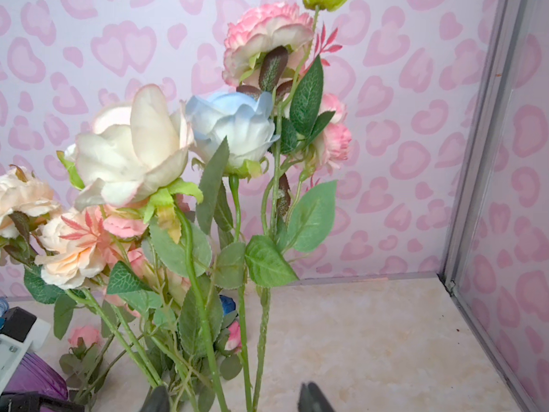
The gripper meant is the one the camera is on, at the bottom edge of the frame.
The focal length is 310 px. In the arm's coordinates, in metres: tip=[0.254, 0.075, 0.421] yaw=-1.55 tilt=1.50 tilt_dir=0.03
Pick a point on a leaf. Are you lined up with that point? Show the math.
Leaf: pixel (271, 271)
Where the gripper would land if lowered straight down: below the image
Gap right in the image ≈ 0.020 m
Gap up in the image ≈ 0.120 m
Image right, in the arm's axes = (cos(yaw), sin(yaw)) = (cos(-1.55), sin(-1.55)) = (0.021, -1.000)
Image up, in the arm's axes = (-sin(yaw), cos(yaw)) = (1.000, 0.021)
Move = gap right × image right + gap up × image up = 0.020 × (0.021, -1.000) + 0.120 × (1.000, 0.021) = (0.120, -0.017) m
Target = tip + move = (0.254, 0.075) + (0.120, -0.017) = (0.374, 0.058) m
Length of the move = √(0.120² + (-0.017)²) = 0.121 m
Lined up (within 0.02 m)? 0.121 ≥ 0.02, so no
